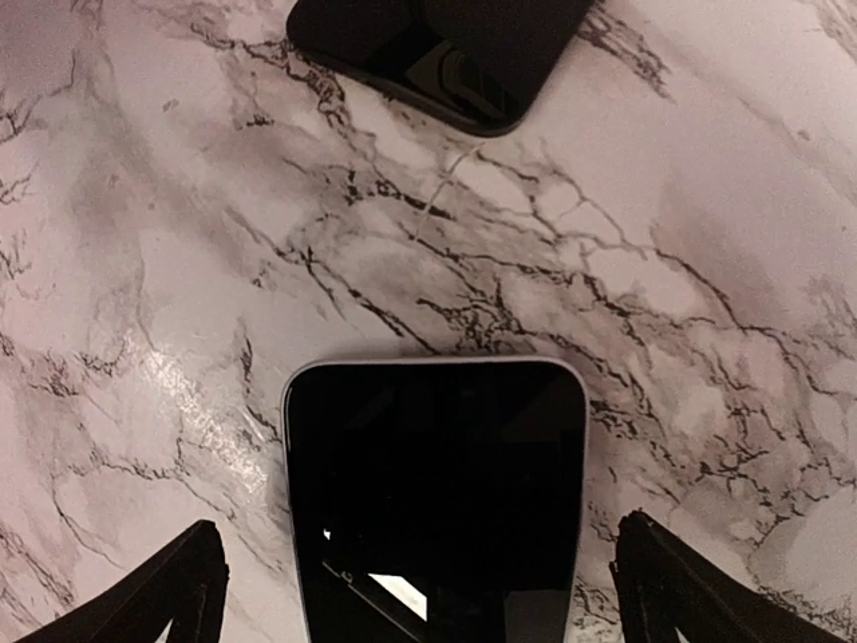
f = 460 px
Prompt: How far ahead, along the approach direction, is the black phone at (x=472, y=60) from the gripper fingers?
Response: The black phone at (x=472, y=60): 2 in.

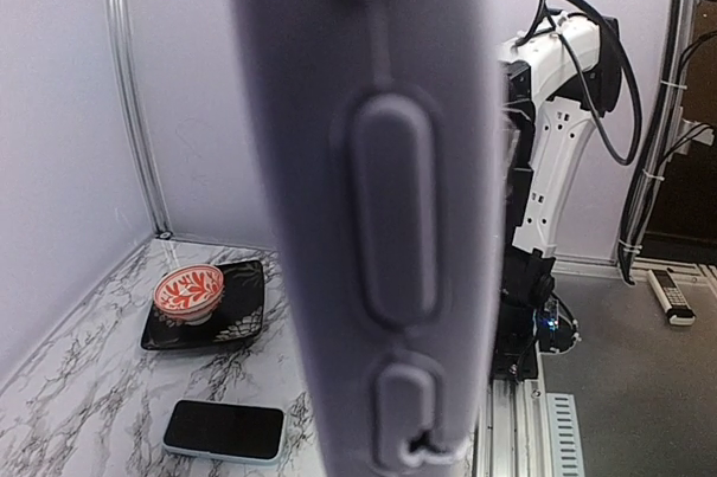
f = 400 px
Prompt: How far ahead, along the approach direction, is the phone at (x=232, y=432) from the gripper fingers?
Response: The phone at (x=232, y=432): 9 in.

